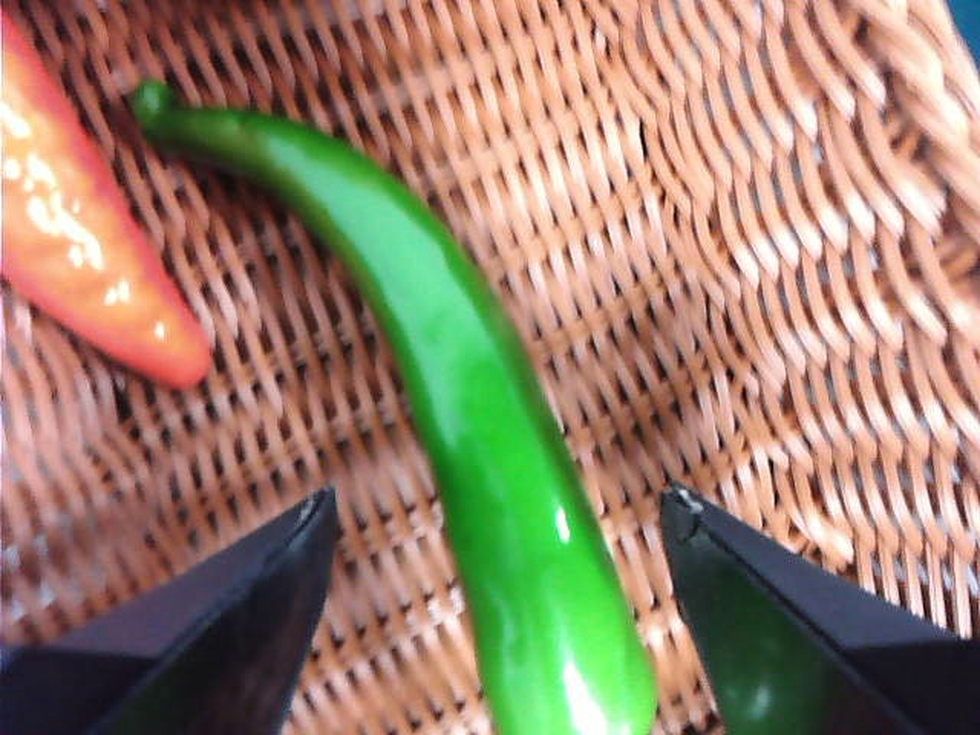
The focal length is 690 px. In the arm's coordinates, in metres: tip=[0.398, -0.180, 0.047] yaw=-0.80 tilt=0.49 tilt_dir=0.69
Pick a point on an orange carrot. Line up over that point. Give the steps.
Orange carrot: at (78, 261)
Spot straight below the gripper: (501, 508)
Offset right in the image ≈ -0.078 m
Offset up in the image ≈ 0.046 m
Image right, in the arm's axes = (cos(yaw), sin(yaw)) = (cos(-0.80), sin(-0.80)) = (0.697, -0.717)
Image up, in the arm's axes = (-sin(yaw), cos(yaw)) = (0.717, 0.697)
Move = offset right * image right + offset up * image up = -0.078 * (0.697, -0.717) + 0.046 * (0.717, 0.697) = (-0.021, 0.088) m
New position = tip + move = (0.398, -0.180) + (-0.021, 0.088) = (0.377, -0.092) m
Distance to move = sqrt((-0.021)^2 + 0.088^2) = 0.090 m
Already lined up (within 0.02 m)? 0.090 >= 0.02, so no
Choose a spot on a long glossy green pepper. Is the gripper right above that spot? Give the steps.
Long glossy green pepper: at (461, 368)
Spot straight below the gripper: (501, 508)
Offset right in the image ≈ -0.007 m
Offset up in the image ≈ 0.025 m
Image right, in the arm's axes = (cos(yaw), sin(yaw)) = (cos(-0.80), sin(-0.80)) = (0.697, -0.717)
Image up, in the arm's axes = (-sin(yaw), cos(yaw)) = (0.717, 0.697)
Move = offset right * image right + offset up * image up = -0.007 * (0.697, -0.717) + 0.025 * (0.717, 0.697) = (0.013, 0.022) m
New position = tip + move = (0.398, -0.180) + (0.013, 0.022) = (0.411, -0.158) m
Distance to move = sqrt(0.013^2 + 0.022^2) = 0.026 m
Lined up (within 0.02 m)? 0.026 >= 0.02, so no
